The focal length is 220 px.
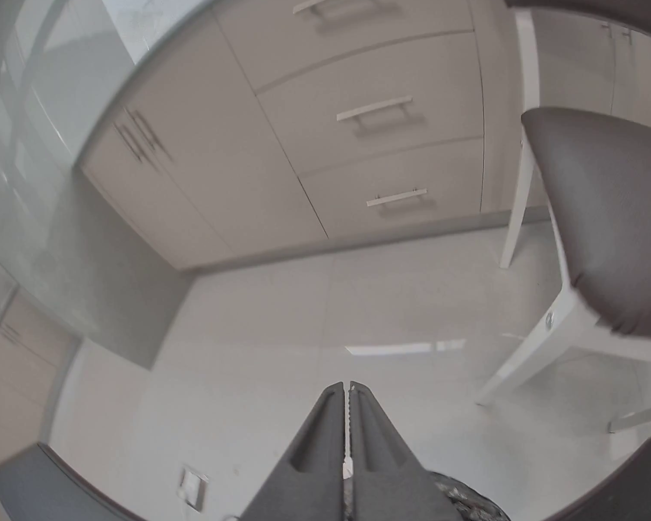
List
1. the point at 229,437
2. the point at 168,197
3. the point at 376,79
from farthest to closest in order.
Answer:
the point at 168,197, the point at 229,437, the point at 376,79

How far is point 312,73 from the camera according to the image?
36.0 centimetres

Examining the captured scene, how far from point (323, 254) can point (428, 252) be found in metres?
0.370

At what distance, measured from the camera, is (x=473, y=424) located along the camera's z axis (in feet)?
1.052

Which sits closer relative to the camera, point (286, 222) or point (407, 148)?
point (407, 148)

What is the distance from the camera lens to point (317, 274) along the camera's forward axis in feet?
2.533

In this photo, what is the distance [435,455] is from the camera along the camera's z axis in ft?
1.026

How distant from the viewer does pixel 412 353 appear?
0.476 metres

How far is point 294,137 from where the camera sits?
1.541ft

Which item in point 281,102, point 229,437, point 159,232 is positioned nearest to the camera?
point 281,102

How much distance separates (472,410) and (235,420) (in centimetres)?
59.0

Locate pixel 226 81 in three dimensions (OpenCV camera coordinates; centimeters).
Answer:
(-21.7, -38.0, 38.1)

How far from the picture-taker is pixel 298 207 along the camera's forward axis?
0.622m

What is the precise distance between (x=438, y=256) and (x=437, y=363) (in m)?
0.323

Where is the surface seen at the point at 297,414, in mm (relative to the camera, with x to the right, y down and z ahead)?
(-75, 373, 476)

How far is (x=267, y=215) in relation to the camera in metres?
0.660

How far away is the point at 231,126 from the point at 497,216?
784 millimetres

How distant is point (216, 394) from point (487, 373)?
0.739 m

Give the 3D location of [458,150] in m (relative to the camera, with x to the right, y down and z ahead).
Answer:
(0.294, -0.251, 0.422)

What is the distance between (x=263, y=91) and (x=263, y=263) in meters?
0.663

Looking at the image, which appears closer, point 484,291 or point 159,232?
point 484,291

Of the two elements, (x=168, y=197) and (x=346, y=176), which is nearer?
(x=346, y=176)

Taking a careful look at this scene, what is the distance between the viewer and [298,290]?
753 mm
